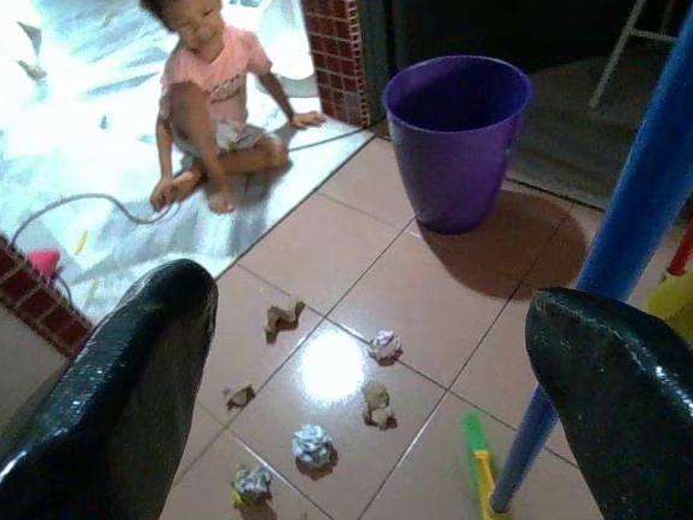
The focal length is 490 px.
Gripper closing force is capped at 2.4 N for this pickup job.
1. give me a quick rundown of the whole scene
Several crumpled bits of paper or similar litter are scattered on a shiny tiled floor between two dark gripper fingers. A bucket stands beyond them, and a blue pole crosses the right side. A small child sits on the paler floor at the upper left, so take care when moving.
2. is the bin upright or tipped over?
The bin is standing upright.
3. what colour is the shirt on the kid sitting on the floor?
Light pink
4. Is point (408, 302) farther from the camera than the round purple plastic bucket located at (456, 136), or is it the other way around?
Point (408, 302).
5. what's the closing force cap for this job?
The gripper closing force is capped at 2.4 N.
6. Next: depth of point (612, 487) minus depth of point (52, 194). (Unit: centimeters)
-121.8 cm.
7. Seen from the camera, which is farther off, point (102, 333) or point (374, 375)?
Point (374, 375).
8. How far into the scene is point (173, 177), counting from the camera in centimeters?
123.1 cm.
